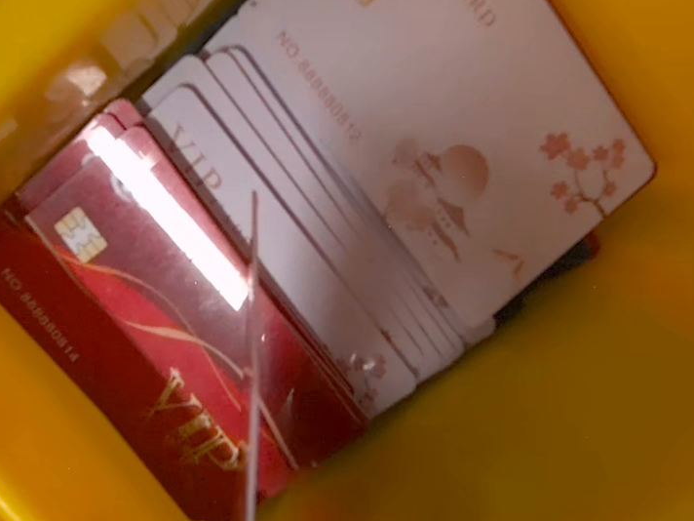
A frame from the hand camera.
Which of the spot at pixel (601,388) or the spot at pixel (10,69) is the shorter distance from the camera? The spot at pixel (10,69)
closer to camera: the spot at pixel (639,422) or the spot at pixel (654,260)? The spot at pixel (639,422)
Please tell me the depth of the spot at pixel (366,25) as seen from the camera. Around 13.8 cm
Say the depth of the spot at pixel (544,180). Around 15.3 cm
Measure the spot at pixel (601,388) to the spot at pixel (639,422), straight line. Around 1.2 cm
